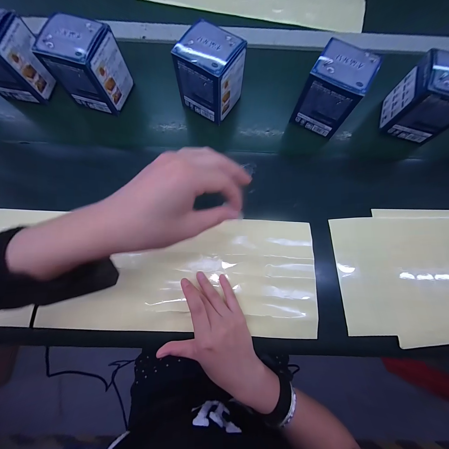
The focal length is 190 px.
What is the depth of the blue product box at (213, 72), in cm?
31.5
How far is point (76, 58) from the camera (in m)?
0.271
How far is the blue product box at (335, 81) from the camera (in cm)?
31.2
